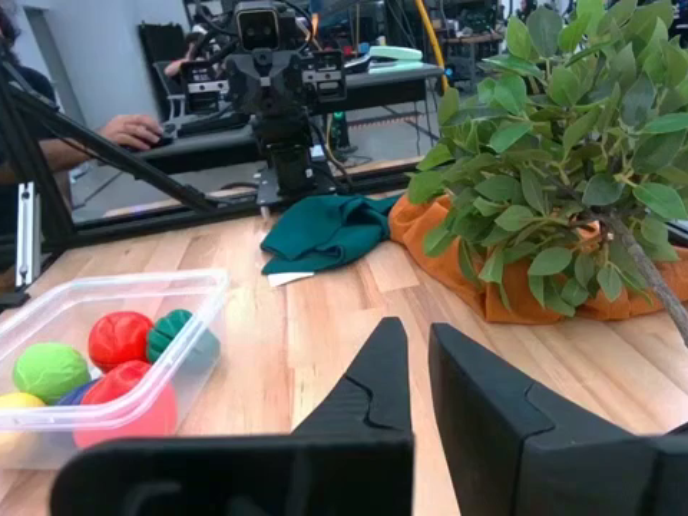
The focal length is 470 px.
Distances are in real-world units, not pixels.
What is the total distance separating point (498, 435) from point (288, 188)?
689 mm

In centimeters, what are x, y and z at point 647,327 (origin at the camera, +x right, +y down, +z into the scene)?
(23.5, 5.4, 34.8)

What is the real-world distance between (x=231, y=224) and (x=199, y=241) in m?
0.061

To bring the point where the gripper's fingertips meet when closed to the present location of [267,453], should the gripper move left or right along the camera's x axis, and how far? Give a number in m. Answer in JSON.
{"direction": "left", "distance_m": 0.021}

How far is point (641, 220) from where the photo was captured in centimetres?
30.4

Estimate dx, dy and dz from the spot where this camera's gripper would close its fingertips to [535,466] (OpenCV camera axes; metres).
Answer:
(0.007, 0.005, -0.056)

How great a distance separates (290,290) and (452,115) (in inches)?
9.73

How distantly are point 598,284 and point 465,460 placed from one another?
1.079 ft

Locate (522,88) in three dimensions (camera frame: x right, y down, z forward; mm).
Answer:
(128, -122, 328)

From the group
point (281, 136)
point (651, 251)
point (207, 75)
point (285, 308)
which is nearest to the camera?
point (651, 251)

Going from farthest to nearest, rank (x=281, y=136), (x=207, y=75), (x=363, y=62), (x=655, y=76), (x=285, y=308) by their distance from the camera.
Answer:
1. (x=363, y=62)
2. (x=281, y=136)
3. (x=207, y=75)
4. (x=285, y=308)
5. (x=655, y=76)

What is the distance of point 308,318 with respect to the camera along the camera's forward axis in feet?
1.444

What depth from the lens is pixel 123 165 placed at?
702 mm

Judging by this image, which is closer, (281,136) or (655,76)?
(655,76)

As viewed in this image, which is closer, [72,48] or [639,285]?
[639,285]

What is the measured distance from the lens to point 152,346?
1.219 ft

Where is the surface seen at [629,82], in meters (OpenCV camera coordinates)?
(0.181, -0.111, 0.285)

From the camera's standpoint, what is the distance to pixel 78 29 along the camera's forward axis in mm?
4034

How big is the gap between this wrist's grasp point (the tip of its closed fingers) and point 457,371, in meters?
0.029

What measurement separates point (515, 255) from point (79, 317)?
0.380 meters

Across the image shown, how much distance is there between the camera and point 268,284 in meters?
0.517

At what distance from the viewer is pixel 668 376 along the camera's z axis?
0.301 m

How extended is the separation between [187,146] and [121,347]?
2.506 feet

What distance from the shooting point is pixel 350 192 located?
73.9 cm

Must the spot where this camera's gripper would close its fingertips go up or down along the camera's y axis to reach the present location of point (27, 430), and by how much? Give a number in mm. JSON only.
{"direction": "down", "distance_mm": 78}

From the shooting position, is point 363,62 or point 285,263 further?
point 363,62

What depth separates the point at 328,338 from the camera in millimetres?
406
